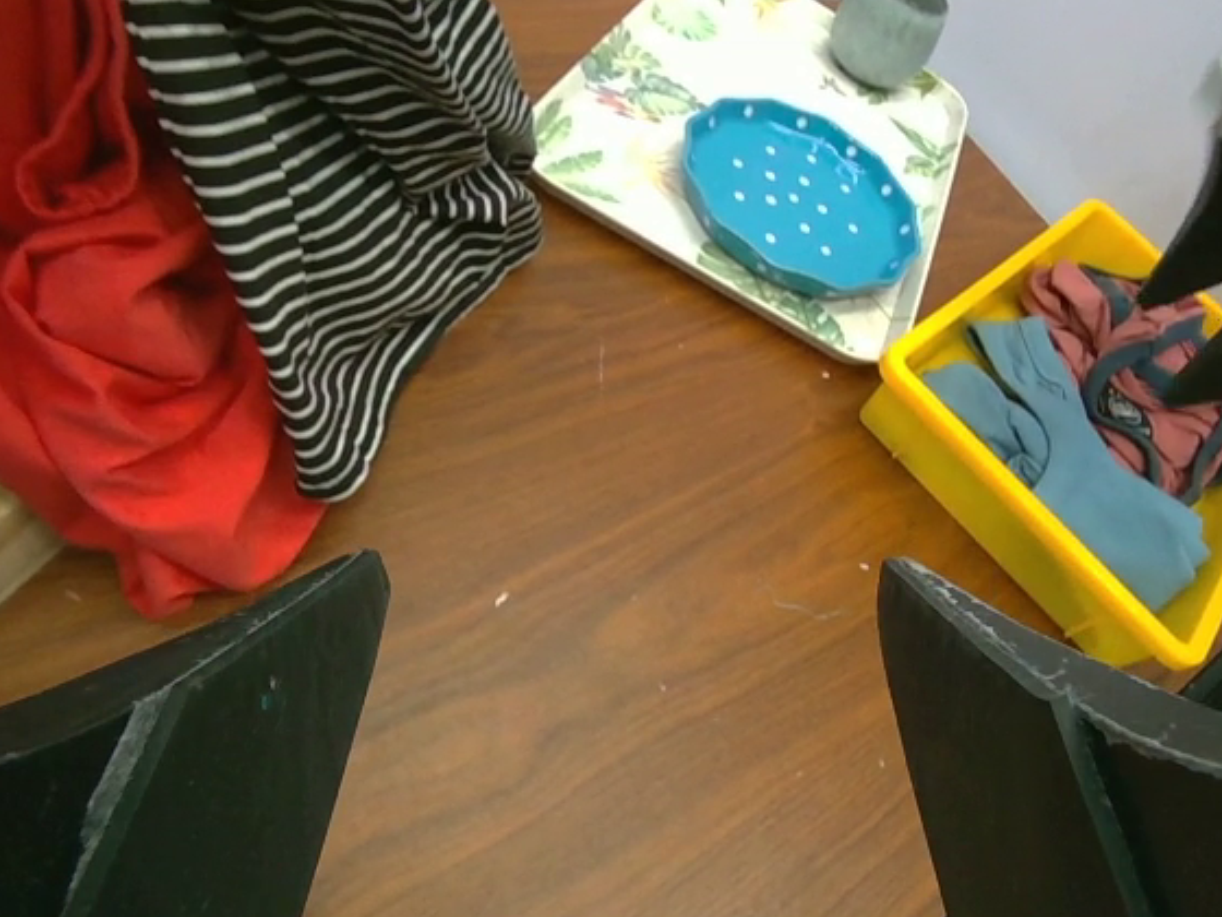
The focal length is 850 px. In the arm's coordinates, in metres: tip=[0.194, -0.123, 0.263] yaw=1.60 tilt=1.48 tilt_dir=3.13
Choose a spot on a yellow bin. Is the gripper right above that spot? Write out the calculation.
Yellow bin: at (1094, 610)
Going straight down, the gripper lands at: (437, 844)
Gap right in the image ≈ 0.349 m
Gap up in the image ≈ 0.137 m
Image right, in the arm's axes = (cos(yaw), sin(yaw)) = (cos(1.60), sin(1.60)) = (-0.029, 1.000)
Image up, in the arm's axes = (-sin(yaw), cos(yaw)) = (-1.000, -0.029)
Move = gap right * image right + gap up * image up = 0.349 * (-0.029, 1.000) + 0.137 * (-1.000, -0.029) = (-0.147, 0.345) m
Target = tip + move = (0.194, -0.123) + (-0.147, 0.345) = (0.047, 0.222) m
Length of the move = sqrt((-0.147)^2 + 0.345^2) = 0.375 m
Lined up (within 0.02 m)? 0.375 >= 0.02, so no
